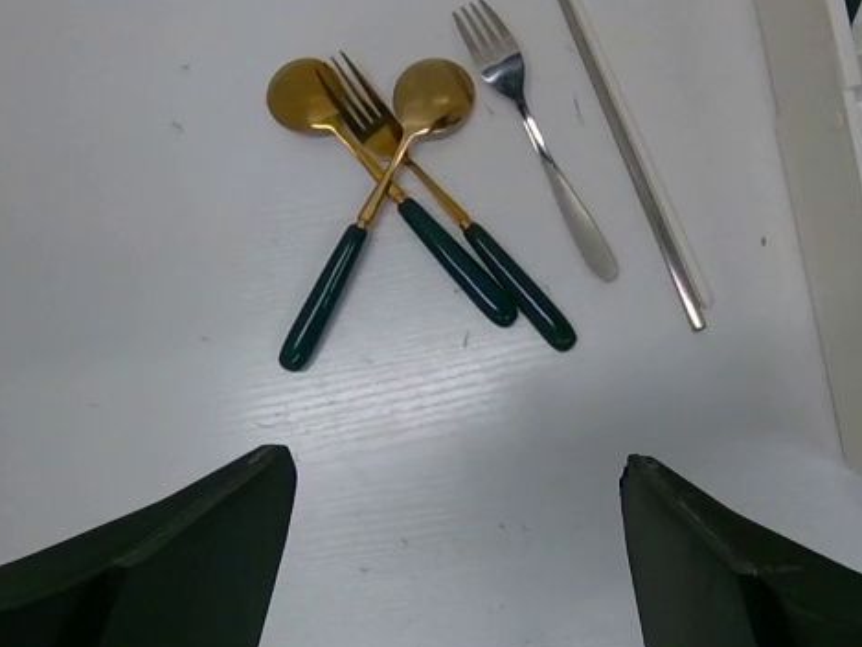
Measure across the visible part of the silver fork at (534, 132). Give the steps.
Physical size ≈ 16.3 cm
Edge pixels: (471, 4), (609, 281)
Size in the image = √((609 - 471)² + (281 - 4)²) = 309 px
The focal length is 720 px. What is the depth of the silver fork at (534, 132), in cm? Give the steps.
Depth = focal length · physical size / size in the image = 720 · 16.3 / 309 = 38.0 cm
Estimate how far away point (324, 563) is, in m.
0.379
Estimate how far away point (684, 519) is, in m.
0.104
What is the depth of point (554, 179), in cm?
37.5
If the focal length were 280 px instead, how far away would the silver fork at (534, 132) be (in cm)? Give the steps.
Depth = focal length · physical size / size in the image = 280 · 16.3 / 309 = 14.8 cm
